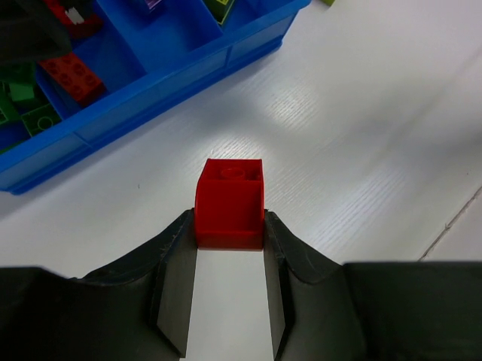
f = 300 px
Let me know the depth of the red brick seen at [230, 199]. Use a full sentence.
Along the camera's viewing axis, the red brick seen at [230, 199] is 13.9 cm out.
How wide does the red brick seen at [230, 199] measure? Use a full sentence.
The red brick seen at [230, 199] measures 3.2 cm across.
